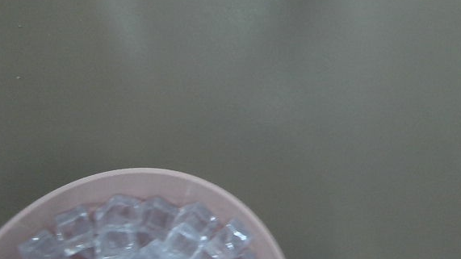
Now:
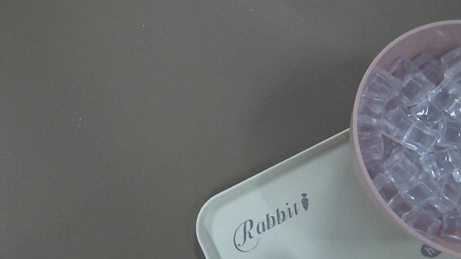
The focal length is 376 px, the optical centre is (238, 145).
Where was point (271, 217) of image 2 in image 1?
out of view
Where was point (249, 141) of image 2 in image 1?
out of view
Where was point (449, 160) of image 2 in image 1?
out of view
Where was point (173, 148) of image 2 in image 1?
out of view
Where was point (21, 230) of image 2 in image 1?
out of view
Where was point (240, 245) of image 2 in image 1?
out of view
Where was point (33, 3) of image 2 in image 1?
out of view
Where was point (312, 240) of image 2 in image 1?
out of view
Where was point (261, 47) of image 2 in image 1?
[7, 126]
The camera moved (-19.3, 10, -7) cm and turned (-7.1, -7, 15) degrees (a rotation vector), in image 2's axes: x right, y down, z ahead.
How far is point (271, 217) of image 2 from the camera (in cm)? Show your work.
Match in image 1: out of view, so can't triangulate
Depth ≈ 37.4 cm
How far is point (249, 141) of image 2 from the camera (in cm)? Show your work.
Match in image 1: out of view, so can't triangulate
Depth ≈ 39.6 cm
